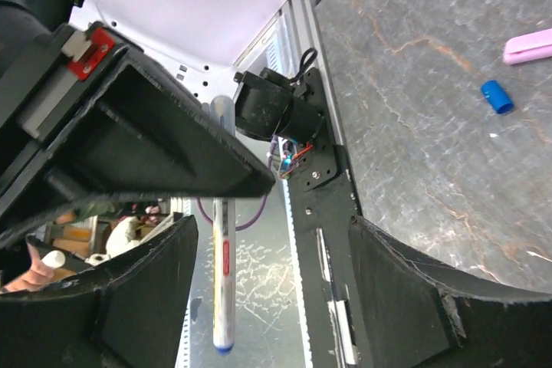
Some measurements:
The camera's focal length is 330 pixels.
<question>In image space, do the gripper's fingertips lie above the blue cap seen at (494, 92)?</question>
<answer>No.</answer>
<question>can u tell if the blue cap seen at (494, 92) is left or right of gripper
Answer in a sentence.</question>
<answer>The side of the gripper that the blue cap seen at (494, 92) is on is the right.</answer>
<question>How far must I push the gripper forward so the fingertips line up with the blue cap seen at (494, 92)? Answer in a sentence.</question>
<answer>The along-axis distance from the fingertips to the blue cap seen at (494, 92) works out to 0.176 meters.</answer>
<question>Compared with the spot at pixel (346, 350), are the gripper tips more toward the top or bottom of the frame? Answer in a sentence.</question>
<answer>The gripper tips are closer to the top edge than the spot at pixel (346, 350).</answer>
